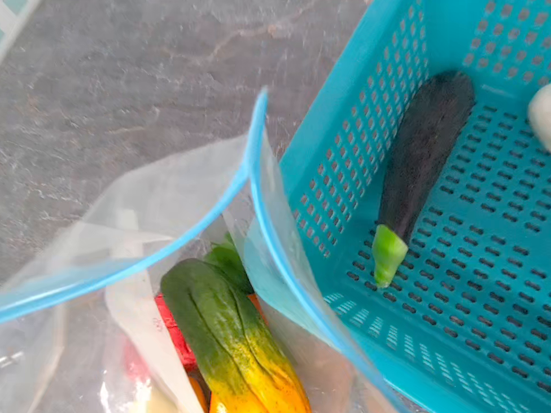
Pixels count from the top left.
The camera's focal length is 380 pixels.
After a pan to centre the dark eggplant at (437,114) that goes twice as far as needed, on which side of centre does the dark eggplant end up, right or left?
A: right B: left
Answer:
B: left
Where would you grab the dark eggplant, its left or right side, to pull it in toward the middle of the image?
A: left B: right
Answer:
A: left
